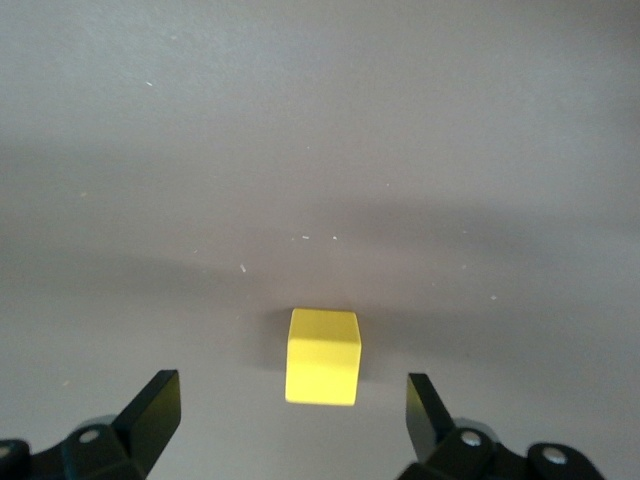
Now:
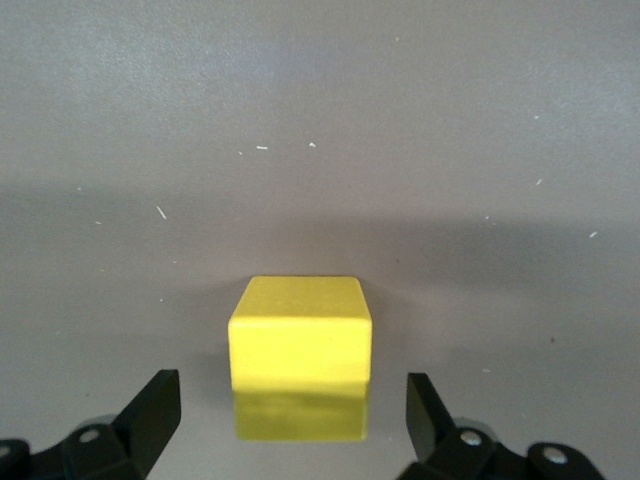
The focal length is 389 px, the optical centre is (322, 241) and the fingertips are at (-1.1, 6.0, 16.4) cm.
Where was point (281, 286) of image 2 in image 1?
[311, 317]
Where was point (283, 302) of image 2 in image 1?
[312, 329]
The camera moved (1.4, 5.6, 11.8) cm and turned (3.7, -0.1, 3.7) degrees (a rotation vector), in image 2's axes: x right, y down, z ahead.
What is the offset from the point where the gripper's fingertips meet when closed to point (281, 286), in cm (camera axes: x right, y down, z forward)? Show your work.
Match in image 1: (311, 317)
Lens distortion: small
With the camera's turn undone = (311, 317) rotated by (-3.7, 0.1, -3.7) degrees = (317, 344)
Shift in y = 344 - 286 = 58 px
Pixels from centre = 344 - 241 = 103 px
Depth = (focal length * move down - pixels from centre * move ahead) / shift = (389 * 5.6 - 103 * 11.8) / 58 = (2178.4 - 1215.4) / 58 = 963 / 58 = 16.6 cm
Right of the camera = (x - centre x) * depth / focal length = (281 - 322) * 16.6 / 389 = -1.7 cm
Down from the camera = (y - centre y) * depth / focal length = (286 - 241) * 16.6 / 389 = 1.9 cm
Offset = (right, down, depth) - fingertips = (-1.7, 1.9, 16.6) - (-1.1, 6.0, 16.4) = (-0.6, -4.1, 0.2) cm
Between the fingers? no
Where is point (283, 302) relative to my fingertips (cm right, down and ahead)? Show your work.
Match in image 1: (312, 329)
Lens distortion: small
With the camera's turn undone = (312, 329) rotated by (-3.7, 0.1, -3.7) degrees = (319, 356)
Shift in y = 356 - 302 = 54 px
Pixels from centre = 356 - 241 = 115 px
Depth = (focal length * move down - pixels from centre * move ahead) / shift = (389 * 5.6 - 115 * 11.8) / 54 = (2178.4 - 1357) / 54 = 821.4 / 54 = 15.2 cm
Right of the camera = (x - centre x) * depth / focal length = (283 - 322) * 15.2 / 389 = -1.5 cm
Down from the camera = (y - centre y) * depth / focal length = (302 - 241) * 15.2 / 389 = 2.4 cm
Offset = (right, down, depth) - fingertips = (-1.5, 2.4, 15.2) - (-1.1, 6.0, 16.4) = (-0.4, -3.6, -1.2) cm
Between the fingers? no
